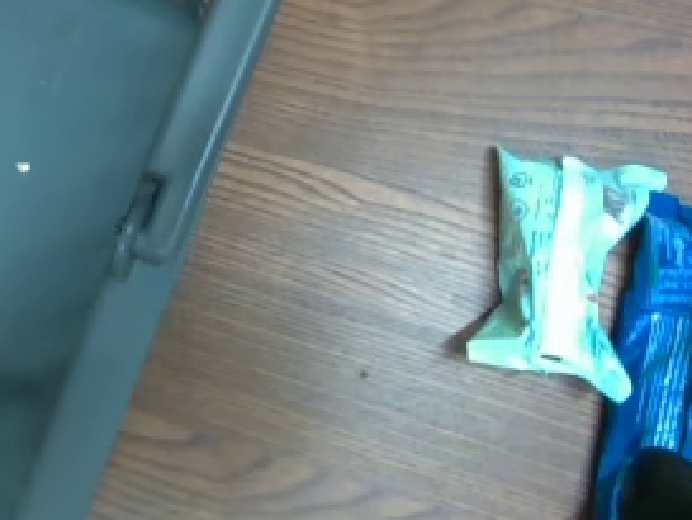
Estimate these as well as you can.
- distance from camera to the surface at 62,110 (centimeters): 43.8
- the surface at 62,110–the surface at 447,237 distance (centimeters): 22.6
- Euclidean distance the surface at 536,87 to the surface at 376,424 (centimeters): 20.7
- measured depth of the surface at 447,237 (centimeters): 47.7
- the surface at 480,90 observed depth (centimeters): 48.3
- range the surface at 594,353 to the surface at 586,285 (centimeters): 3.3
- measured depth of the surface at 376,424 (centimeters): 46.8
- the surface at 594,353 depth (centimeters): 43.7
